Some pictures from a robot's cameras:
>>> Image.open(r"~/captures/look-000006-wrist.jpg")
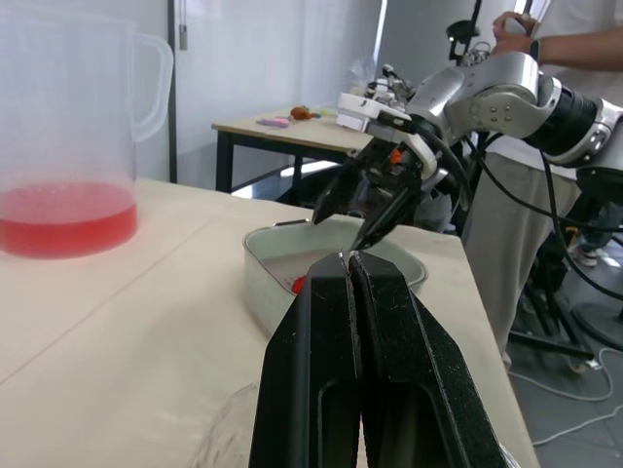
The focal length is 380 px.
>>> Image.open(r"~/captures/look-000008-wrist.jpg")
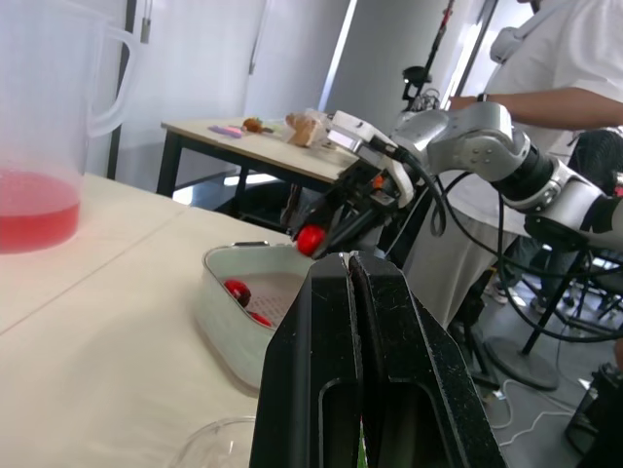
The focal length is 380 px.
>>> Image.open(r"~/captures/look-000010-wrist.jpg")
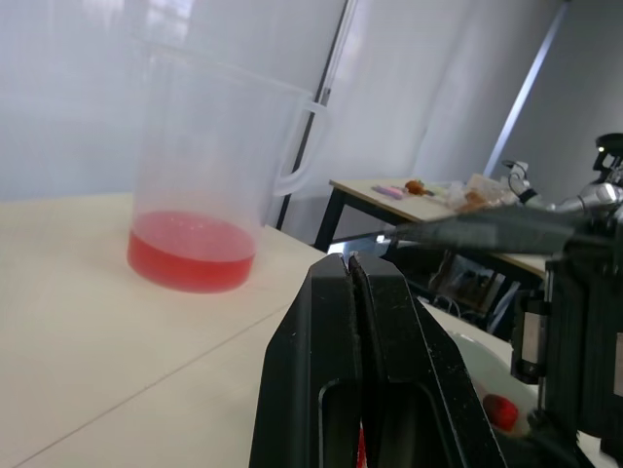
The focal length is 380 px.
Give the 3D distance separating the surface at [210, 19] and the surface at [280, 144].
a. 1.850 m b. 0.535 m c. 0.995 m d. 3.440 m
b

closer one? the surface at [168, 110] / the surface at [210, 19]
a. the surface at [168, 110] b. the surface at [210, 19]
a

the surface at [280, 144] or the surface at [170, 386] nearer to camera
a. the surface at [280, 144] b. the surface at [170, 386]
b

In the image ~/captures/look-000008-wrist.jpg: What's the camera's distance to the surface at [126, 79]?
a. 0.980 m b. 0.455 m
b

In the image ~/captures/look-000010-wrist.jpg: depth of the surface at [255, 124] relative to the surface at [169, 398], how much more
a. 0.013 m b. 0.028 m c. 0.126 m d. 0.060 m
c

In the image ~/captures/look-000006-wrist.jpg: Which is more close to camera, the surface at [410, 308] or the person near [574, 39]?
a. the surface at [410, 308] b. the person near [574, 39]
a

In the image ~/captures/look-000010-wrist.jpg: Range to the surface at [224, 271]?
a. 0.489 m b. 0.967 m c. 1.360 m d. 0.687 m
a

